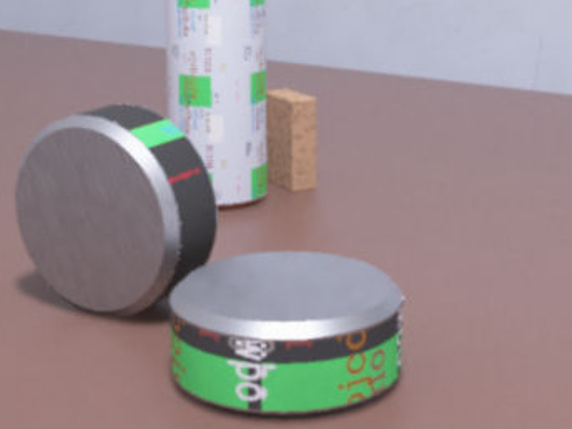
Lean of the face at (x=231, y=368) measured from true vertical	0 deg
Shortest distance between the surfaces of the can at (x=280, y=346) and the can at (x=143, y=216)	1.7 cm
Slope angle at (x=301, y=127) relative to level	90 deg
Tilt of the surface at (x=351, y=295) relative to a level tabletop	0 deg
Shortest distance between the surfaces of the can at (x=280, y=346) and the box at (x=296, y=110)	20.8 cm
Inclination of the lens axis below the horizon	16 deg
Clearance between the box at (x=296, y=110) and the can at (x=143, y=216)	17.3 cm
